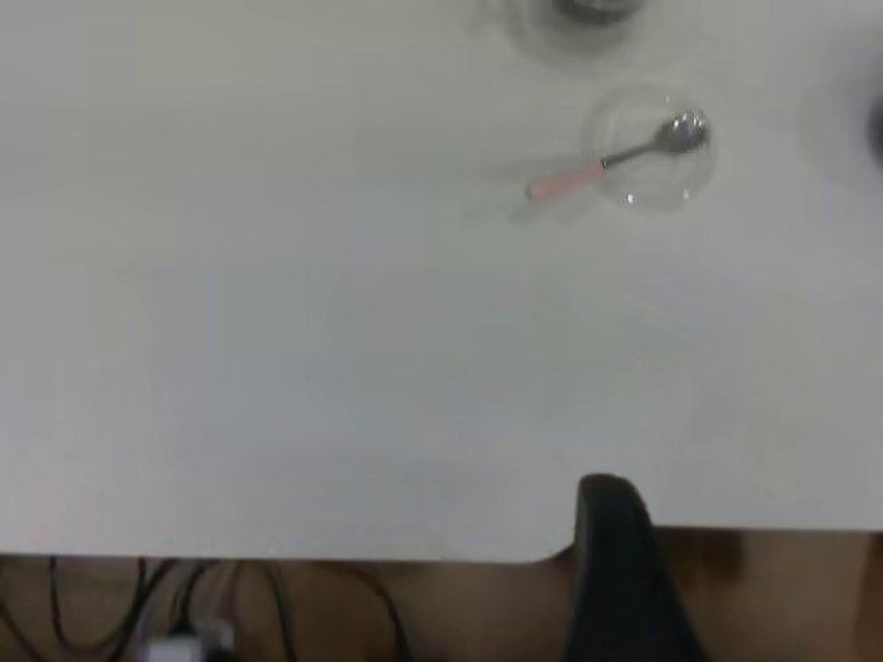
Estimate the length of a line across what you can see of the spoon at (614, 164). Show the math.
Real size ≈ 13.0 cm
Edge pixels: (533, 201), (707, 123)
Apparent size = √((707 - 533)² + (201 - 123)²) = 191 px
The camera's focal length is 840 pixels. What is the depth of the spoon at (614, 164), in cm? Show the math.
Depth = focal length × real size / apparent size = 840 × 13.0 / 191 = 57.2 cm
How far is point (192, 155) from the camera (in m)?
0.56
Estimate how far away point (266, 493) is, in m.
0.52
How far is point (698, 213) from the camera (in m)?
0.56
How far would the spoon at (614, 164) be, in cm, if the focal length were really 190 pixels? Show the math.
Depth = focal length × real size / apparent size = 190 × 13.0 / 191 = 12.9 cm
